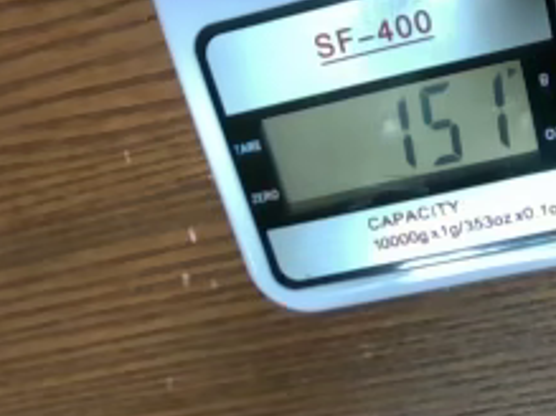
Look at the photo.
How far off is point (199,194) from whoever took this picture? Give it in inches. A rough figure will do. ~8in
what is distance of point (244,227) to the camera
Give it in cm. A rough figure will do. ~18cm
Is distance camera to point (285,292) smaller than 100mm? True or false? false
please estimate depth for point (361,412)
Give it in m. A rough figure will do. ~0.20m
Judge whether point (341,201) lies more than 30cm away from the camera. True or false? false
